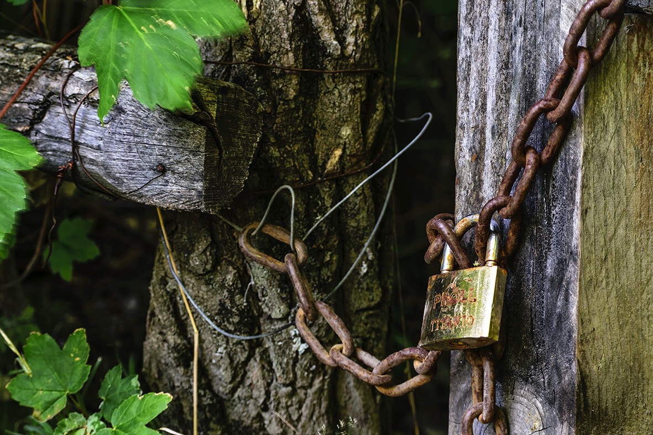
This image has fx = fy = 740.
Prompt: The brass padlock: how wide?
A: 67 mm
B: 37 mm
C: 21 mm
Response: B

Prompt: What's the overall length of the brass padlock?
A: 66 mm
B: 137 mm
Response: A

Prompt: open gripper how much for the green leaf located at <51, 373>?
A: 62 mm
B: 127 mm
Response: A

Prompt: the depth at the brass padlock?
A: 200 mm
B: 359 mm
Response: B

